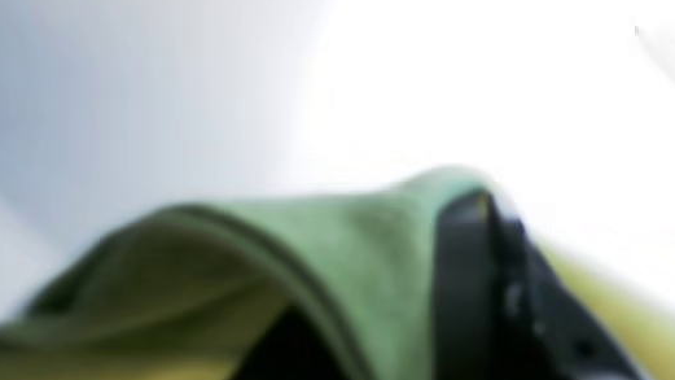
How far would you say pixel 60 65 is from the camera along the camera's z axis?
13.06 inches

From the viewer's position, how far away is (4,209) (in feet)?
0.965

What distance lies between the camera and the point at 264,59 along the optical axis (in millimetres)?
401

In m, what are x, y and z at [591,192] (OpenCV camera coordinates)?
(0.207, 0.002, 0.556)

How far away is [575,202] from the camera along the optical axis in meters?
0.539

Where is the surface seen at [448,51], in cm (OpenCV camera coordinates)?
(8.0, -9.6, 50.5)

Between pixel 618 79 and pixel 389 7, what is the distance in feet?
0.934

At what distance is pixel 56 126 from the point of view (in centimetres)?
31.8

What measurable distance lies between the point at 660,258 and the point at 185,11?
1.432 feet

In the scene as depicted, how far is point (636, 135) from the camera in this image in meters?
0.636

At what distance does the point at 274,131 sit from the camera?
386 mm

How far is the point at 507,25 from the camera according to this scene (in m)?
0.562

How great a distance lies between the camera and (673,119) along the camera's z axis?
0.700 meters

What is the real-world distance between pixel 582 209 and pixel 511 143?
87mm

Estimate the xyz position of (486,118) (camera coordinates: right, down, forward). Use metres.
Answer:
(0.108, -0.050, 0.504)
